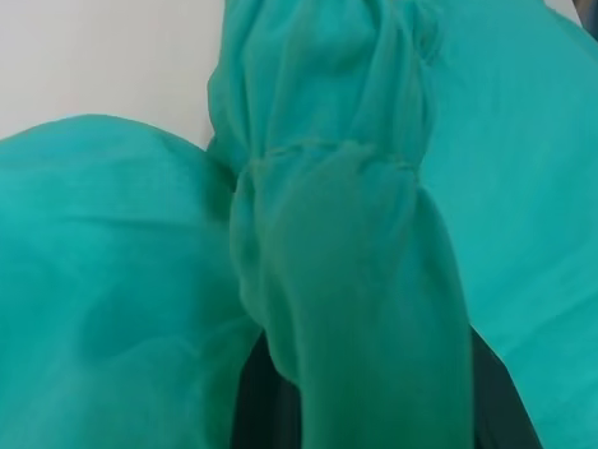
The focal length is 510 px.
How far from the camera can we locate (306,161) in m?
0.073

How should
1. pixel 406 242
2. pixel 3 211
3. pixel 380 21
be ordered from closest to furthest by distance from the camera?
pixel 406 242 → pixel 380 21 → pixel 3 211

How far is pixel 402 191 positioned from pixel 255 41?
4.1cm

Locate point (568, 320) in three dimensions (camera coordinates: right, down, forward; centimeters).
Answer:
(6.2, 2.2, 11.4)

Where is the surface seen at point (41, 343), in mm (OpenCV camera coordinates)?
(-54, 25, 107)

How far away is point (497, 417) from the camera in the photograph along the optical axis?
0.213 feet

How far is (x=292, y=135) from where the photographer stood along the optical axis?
7.8cm

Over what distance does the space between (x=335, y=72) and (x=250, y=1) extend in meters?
0.026

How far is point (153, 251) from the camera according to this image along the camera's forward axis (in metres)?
0.114

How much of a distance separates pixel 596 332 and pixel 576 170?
4.0 centimetres

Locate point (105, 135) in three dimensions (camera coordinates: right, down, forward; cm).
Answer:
(-4.9, -2.3, 12.8)

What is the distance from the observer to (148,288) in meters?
0.110

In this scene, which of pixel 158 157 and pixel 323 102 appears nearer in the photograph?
pixel 323 102

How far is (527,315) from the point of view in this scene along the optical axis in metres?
0.114

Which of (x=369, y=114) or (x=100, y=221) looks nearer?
(x=369, y=114)

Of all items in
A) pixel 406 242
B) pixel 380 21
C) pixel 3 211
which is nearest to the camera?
pixel 406 242

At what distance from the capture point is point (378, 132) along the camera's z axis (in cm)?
7.9

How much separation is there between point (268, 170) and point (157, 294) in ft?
0.159

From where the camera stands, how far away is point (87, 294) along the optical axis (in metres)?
0.111

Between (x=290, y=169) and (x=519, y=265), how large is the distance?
70mm

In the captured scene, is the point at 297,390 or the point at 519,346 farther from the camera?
the point at 519,346

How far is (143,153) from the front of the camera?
125 millimetres
